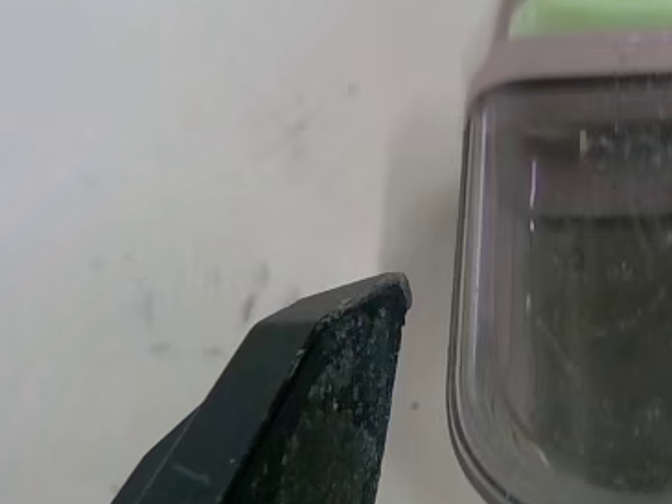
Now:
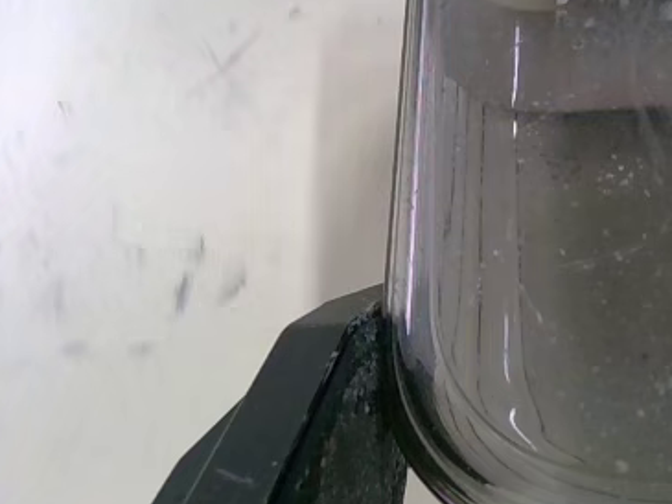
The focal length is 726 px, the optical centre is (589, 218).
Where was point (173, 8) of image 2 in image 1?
[253, 79]
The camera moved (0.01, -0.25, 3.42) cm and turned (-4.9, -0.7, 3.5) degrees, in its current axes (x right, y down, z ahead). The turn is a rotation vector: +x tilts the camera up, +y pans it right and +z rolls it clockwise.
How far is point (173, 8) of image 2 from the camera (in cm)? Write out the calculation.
Same point in image 1: (253, 79)
Lens distortion: too large to triangulate
Depth ≈ 15.2 cm
